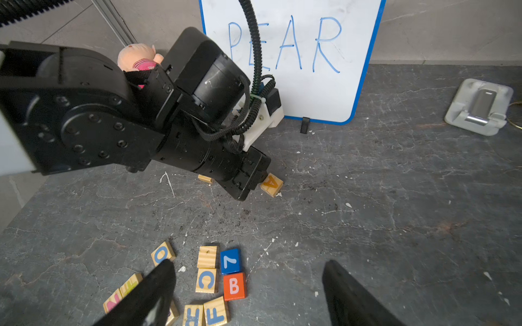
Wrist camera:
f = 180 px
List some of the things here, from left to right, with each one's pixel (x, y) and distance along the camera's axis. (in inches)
1. wooden letter block: [111, 302], 11.2 in
2. pink plush doll: [138, 56], 22.6 in
3. wooden letter block: [165, 251], 12.0 in
4. wooden letter block: [206, 281], 10.7 in
5. wooden letter block: [207, 255], 11.3 in
6. blue number block: [230, 260], 10.9 in
7. wooden letter block: [235, 284], 10.2 in
8. whiteboard: [317, 53], 12.0 in

